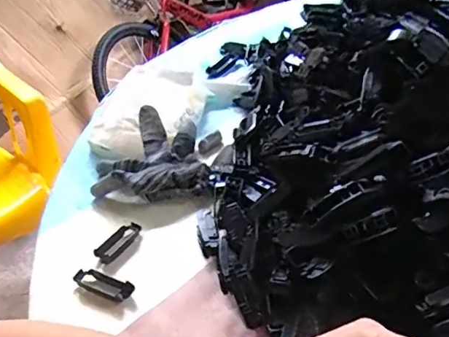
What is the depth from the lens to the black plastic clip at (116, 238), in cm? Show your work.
Edge pixels: (100, 261), (140, 226)
Real span across the line of sight ≈ 4.8 cm
Span in the image = √((140 − 100)² + (261 − 226)²) = 53 px
Focal length ≈ 490 px
Depth = focal length × real span ÷ span in the image = 490 × 4.8 ÷ 53 = 44.4 cm
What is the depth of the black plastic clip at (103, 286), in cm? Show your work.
Edge pixels: (74, 275), (130, 294)
Real span across the line of sight ≈ 4.9 cm
Span in the image = √((130 − 74)² + (294 − 275)²) = 59 px
Depth = focal length × real span ÷ span in the image = 490 × 4.9 ÷ 59 = 40.7 cm
